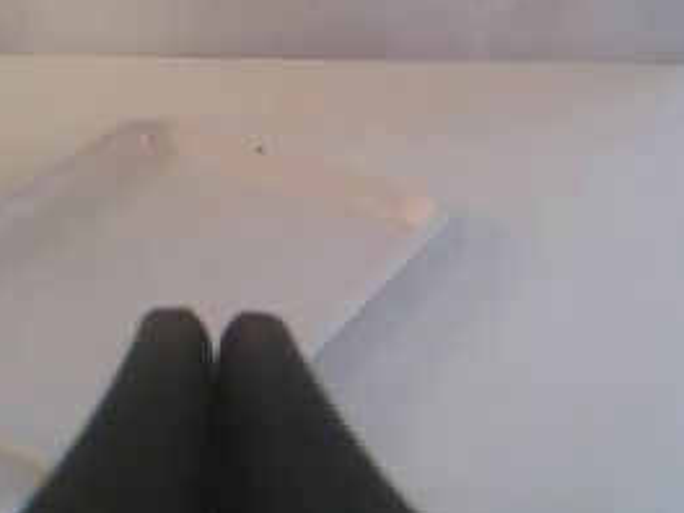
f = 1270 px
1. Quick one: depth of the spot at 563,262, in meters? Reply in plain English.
The spot at 563,262 sits 0.556 meters from the camera.
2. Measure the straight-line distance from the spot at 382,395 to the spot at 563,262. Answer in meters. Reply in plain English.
The estimated distance from the spot at 563,262 to the spot at 382,395 is 0.125 meters.
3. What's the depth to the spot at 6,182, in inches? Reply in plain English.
Seen from the camera, the spot at 6,182 lies at a depth of 23.7 inches.
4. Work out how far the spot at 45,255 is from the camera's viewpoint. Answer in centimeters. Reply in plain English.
The depth of the spot at 45,255 is 54.5 centimeters.
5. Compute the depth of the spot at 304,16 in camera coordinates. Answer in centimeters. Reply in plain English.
In this image, the depth of the spot at 304,16 is roughly 73.7 centimeters.
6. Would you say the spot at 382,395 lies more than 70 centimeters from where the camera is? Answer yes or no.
no
